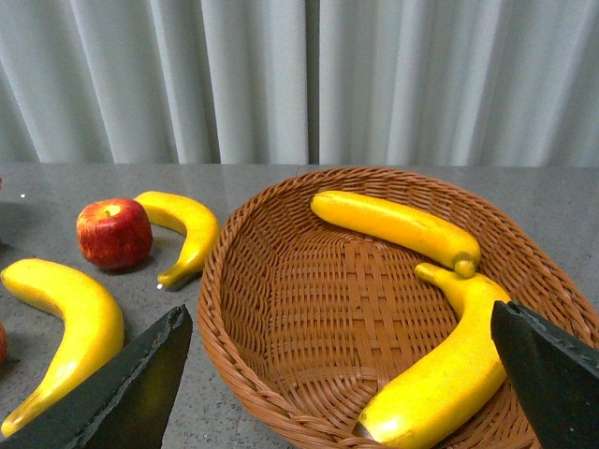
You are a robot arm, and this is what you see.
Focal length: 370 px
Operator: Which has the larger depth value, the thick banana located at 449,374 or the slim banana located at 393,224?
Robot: the slim banana
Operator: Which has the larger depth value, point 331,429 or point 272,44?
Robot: point 272,44
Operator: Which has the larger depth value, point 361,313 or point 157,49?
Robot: point 157,49
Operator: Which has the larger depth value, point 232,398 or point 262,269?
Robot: point 262,269
